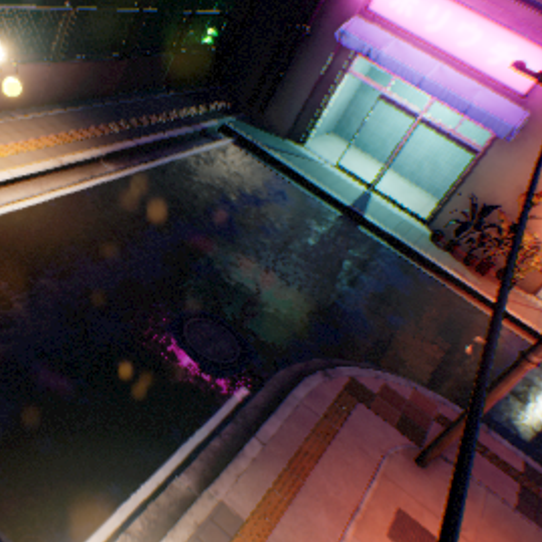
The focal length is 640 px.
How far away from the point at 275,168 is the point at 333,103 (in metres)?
3.68

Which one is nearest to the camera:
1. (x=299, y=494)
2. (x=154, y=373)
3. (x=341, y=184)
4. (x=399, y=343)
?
(x=299, y=494)

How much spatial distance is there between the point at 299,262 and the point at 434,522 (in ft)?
21.0

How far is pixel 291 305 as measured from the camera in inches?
510

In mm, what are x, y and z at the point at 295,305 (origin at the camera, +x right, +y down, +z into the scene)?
(375, 692, 13023)

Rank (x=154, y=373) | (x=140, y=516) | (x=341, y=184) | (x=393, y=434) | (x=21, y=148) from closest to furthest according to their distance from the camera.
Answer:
(x=140, y=516), (x=154, y=373), (x=393, y=434), (x=21, y=148), (x=341, y=184)

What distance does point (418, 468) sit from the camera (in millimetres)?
10477

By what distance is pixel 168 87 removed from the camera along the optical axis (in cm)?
1886

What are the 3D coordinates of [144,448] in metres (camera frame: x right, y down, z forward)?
(-1.68, 2.32, 8.16)

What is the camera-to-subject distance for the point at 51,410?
7842mm

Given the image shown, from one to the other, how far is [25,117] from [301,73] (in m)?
8.77

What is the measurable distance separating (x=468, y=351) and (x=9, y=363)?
10.4m

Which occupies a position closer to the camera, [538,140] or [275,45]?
[538,140]

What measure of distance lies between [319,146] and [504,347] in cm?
848

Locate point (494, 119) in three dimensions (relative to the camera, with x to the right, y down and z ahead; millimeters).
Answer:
(5182, -3619, 17311)

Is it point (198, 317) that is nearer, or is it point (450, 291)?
point (198, 317)

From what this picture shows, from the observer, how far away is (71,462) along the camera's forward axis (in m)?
7.39

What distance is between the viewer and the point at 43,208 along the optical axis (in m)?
11.3

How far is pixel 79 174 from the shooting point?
12.9 m

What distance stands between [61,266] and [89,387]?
103 inches

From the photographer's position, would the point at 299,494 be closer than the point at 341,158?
Yes

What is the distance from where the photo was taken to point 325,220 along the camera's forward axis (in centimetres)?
1716

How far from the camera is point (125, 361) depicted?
9268 millimetres
